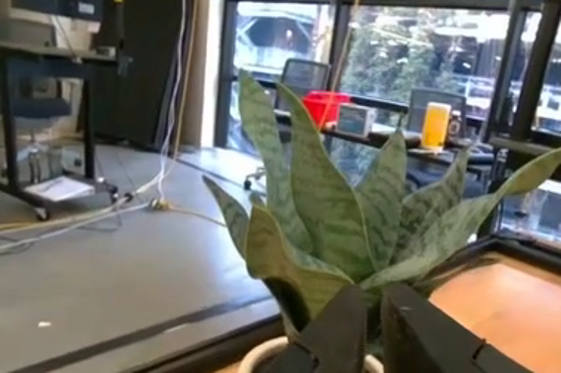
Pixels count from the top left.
Estimate the distance from the fingertips to the plant at (340,205). Answer in inches. Digits only.
Answer: 4.3
